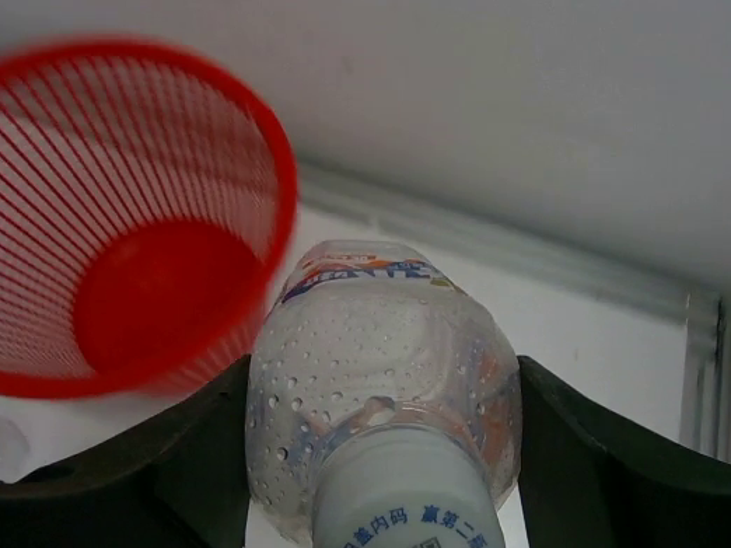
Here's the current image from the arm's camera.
- Tell me if pixel <91, 282> is beyond 430 mm from the camera.
- Yes.
- Is pixel <174, 471> further back in the scene than pixel <14, 7>?
- No.
- ok so pixel <695, 449> and pixel <728, 164>, which one is further away from the camera in this shot
- It's pixel <695, 449>.
- Which of the two, pixel <391, 209> or pixel <65, 428>, is further from the camera?
- Pixel <391, 209>.
- What is the distance between pixel <174, 471> and pixel <728, 164>, measured point to point? A rough figure will do.
- Approximately 516 mm.
